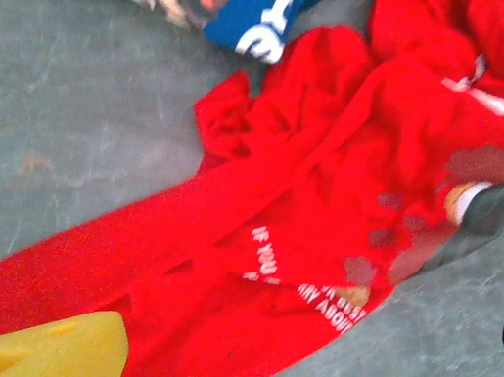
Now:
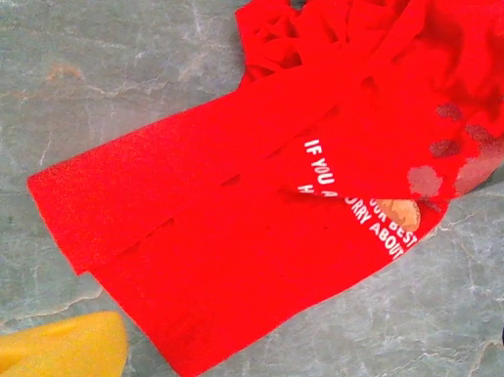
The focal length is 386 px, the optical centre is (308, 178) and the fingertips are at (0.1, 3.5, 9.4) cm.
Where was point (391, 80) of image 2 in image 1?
[336, 169]
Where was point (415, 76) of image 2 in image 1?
[358, 165]
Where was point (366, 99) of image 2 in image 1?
[312, 187]
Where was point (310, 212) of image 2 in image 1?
[257, 294]
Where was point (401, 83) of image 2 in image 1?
[345, 171]
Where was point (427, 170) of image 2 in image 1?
[362, 261]
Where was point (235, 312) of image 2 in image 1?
out of view
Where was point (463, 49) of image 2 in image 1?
[401, 142]
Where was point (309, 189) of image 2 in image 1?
[254, 276]
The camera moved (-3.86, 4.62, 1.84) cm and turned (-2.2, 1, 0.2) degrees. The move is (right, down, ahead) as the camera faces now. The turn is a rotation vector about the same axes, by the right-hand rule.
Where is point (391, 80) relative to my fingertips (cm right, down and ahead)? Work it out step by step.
Match in image 1: (336, 169)
Lens distortion: small
Without the rotation = (336, 169) rotated by (2.2, -1, -0.2) degrees = (329, 154)
Shift in y = 154 − 80 = 74 px
Pixels from centre = 154 − 178 = -24 px
Depth = (focal length × move down − pixels from centre × move ahead) ÷ shift = (386 × 4.62 − (-24) × 1.84) ÷ 74 = (1783.32 − (-44.16)) ÷ 74 = 1827.48 ÷ 74 = 24.7 cm
Right of the camera = (x − centre x) × depth ÷ focal length = (391 − 308) × 24.7 ÷ 386 = 5.3 cm
Down from the camera = (y − centre y) × depth ÷ focal length = (80 − 178) × 24.7 ÷ 386 = -6.3 cm
From the fingertips = (right, down, depth) − fingertips = (5.3, -6.3, 24.7) − (0.1, 3.5, 9.4) = (5.2, -9.8, 15.3) cm
If I closed now, would that point be between the fingertips? no
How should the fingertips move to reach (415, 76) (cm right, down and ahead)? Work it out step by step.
Match in image 1: (358, 165)
Lens distortion: small
Without the rotation = (358, 165) rotated by (2.2, -1, -0.2) degrees = (351, 150)
Shift in y = 150 − 76 = 74 px
Pixels from centre = 150 − 178 = -28 px
Depth = (focal length × move down − pixels from centre × move ahead) ÷ shift = (386 × 4.62 − (-28) × 1.84) ÷ 74 = (1783.32 − (-51.52)) ÷ 74 = 1834.84 ÷ 74 = 24.8 cm
Right of the camera = (x − centre x) × depth ÷ focal length = (415 − 308) × 24.8 ÷ 386 = 6.9 cm
Down from the camera = (y − centre y) × depth ÷ focal length = (76 − 178) × 24.8 ÷ 386 = -6.6 cm
From the fingertips = (right, down, depth) − fingertips = (6.9, -6.6, 24.8) − (0.1, 3.5, 9.4) = (6.8, -10.1, 15.4) cm
If I closed now, would that point be between the fingertips? no
